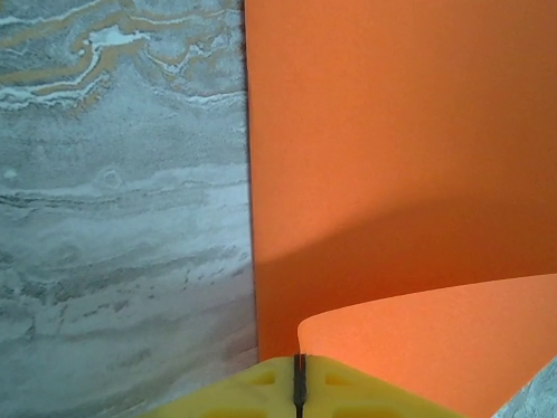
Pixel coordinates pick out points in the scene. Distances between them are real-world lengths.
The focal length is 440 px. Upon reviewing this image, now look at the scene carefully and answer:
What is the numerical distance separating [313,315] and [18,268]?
0.222ft

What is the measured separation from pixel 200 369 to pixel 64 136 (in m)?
0.059

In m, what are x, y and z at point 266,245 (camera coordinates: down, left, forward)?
(0.009, 0.003, 0.110)

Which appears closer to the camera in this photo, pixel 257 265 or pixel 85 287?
pixel 85 287

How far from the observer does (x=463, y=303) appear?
5.24 inches

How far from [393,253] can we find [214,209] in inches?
1.96

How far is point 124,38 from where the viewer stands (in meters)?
0.088

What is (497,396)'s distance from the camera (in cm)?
13.8

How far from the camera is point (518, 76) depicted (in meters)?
0.124

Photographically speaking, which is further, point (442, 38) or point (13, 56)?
point (442, 38)

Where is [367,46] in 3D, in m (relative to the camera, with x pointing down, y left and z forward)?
(-0.042, -0.023, 0.113)

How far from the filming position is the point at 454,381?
0.135 metres

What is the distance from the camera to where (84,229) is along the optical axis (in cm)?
8.6

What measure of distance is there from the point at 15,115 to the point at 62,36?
0.056 feet

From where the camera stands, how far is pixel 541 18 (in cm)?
12.5

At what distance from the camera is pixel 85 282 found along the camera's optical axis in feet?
0.285

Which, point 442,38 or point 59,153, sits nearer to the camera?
point 59,153

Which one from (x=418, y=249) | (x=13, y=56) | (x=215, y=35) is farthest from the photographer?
(x=418, y=249)

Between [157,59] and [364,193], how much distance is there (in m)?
0.059

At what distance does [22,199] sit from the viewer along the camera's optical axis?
80mm

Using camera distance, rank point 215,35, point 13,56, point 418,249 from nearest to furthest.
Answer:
point 13,56 < point 215,35 < point 418,249

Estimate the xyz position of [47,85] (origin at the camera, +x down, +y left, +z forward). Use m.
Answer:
(-0.022, 0.042, 0.081)
